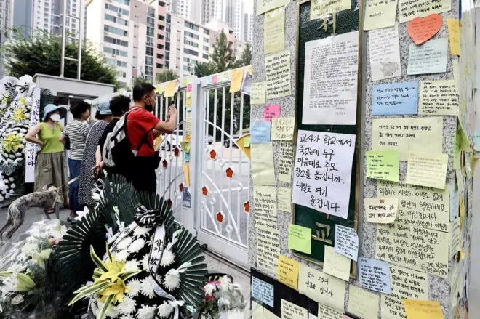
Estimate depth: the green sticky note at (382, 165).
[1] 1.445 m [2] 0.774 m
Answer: 1
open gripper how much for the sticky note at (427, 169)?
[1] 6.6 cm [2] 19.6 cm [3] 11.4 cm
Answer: 3
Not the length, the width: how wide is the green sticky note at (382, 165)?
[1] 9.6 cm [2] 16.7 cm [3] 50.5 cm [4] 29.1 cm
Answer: 1
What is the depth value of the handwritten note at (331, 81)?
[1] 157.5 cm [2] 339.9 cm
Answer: 1
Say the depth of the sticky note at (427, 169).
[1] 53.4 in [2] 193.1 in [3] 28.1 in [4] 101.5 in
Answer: 1
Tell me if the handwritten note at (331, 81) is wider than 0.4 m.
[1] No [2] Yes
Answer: 1
